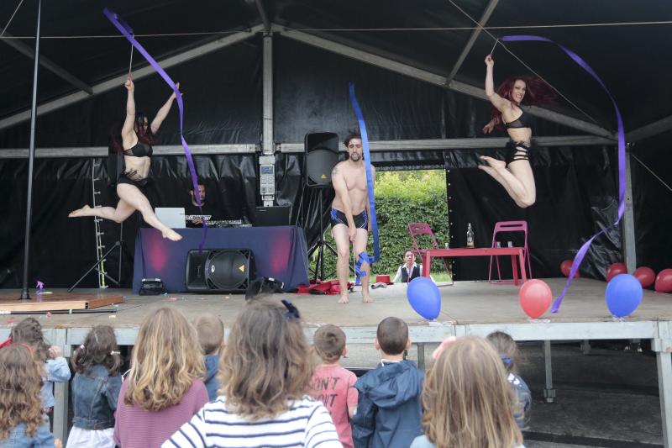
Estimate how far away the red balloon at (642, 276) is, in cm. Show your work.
Edge pixels: (638, 267), (653, 285)
Real size ≈ 22.5 cm
Apparent size = √((653 − 638)² + (285 − 267)²) = 23 px
Focal length ≈ 540 px
Depth = focal length × real size ÷ apparent size = 540 × 22.5 ÷ 23 = 528.3 cm
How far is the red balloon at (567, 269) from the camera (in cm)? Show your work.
Edge pixels: (560, 270), (578, 270)
Real size ≈ 23.4 cm
Apparent size = 578 − 560 = 18 px
Depth = focal length × real size ÷ apparent size = 540 × 23.4 ÷ 18 = 702.0 cm
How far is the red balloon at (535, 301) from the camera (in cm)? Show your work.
Edge pixels: (535, 278), (535, 319)
Real size ≈ 23.2 cm
Apparent size = 319 − 278 = 41 px
Depth = focal length × real size ÷ apparent size = 540 × 23.2 ÷ 41 = 305.6 cm
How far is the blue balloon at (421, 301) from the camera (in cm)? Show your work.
Edge pixels: (426, 277), (426, 319)
Real size ≈ 25.0 cm
Apparent size = 319 − 277 = 42 px
Depth = focal length × real size ÷ apparent size = 540 × 25.0 ÷ 42 = 321.4 cm
